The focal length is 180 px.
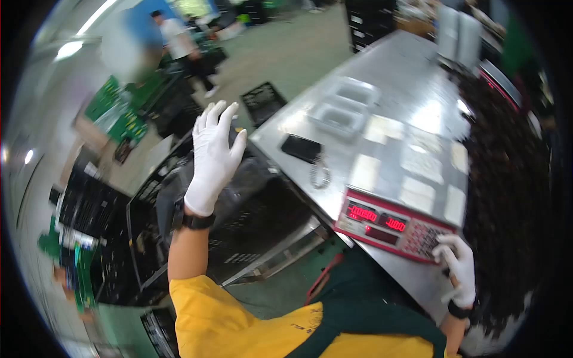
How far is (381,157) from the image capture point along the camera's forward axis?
36.6 cm

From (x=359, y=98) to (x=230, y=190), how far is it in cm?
53.6

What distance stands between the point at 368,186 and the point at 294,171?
242 mm

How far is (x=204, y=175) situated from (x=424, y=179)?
1.401ft

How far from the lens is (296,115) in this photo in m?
0.63

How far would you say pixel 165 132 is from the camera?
153.3cm

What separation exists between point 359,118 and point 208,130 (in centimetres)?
44.5

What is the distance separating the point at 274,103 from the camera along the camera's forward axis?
6.458ft

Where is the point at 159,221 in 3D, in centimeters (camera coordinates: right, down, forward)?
(-19.7, 7.4, 23.7)

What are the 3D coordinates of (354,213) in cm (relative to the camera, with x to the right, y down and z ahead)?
(15.8, 8.6, 38.4)

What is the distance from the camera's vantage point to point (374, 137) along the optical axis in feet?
1.28

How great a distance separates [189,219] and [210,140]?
13.1 centimetres

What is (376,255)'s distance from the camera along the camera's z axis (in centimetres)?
36.4

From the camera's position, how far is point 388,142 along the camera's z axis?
0.38 metres

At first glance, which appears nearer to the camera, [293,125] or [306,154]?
[306,154]

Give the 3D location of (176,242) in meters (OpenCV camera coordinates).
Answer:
(-0.185, 0.116, 0.262)

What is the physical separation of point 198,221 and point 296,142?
407 millimetres

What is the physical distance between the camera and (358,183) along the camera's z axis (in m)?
0.36

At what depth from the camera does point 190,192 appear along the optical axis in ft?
0.90

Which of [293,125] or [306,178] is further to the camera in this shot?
[293,125]
